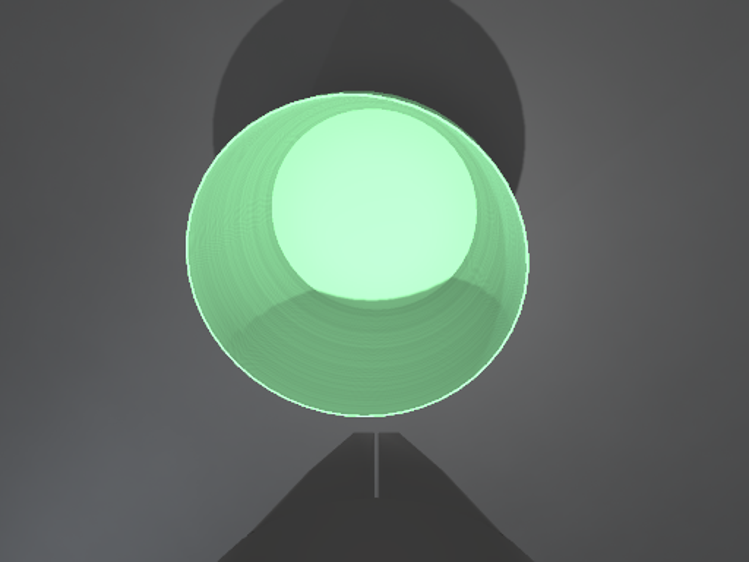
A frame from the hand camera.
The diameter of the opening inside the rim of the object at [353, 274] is 18 centimetres.
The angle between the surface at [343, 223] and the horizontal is 0 deg.
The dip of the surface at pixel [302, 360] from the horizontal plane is 86 deg.
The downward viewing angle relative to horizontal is 67 deg.
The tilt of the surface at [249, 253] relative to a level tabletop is 80 deg.
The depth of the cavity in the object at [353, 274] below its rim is 11 centimetres.
